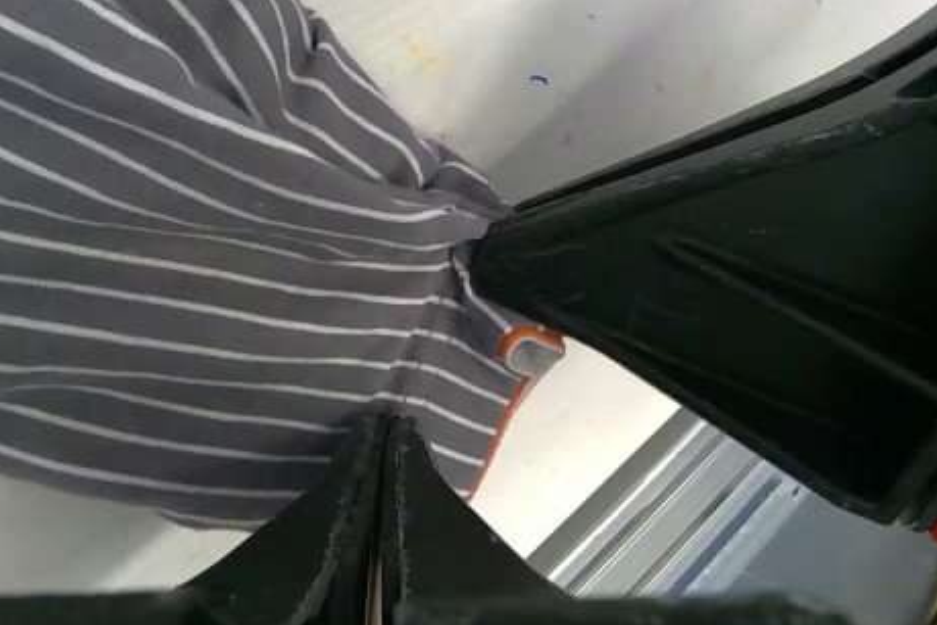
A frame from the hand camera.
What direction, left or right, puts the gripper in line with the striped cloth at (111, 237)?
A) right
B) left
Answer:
B) left
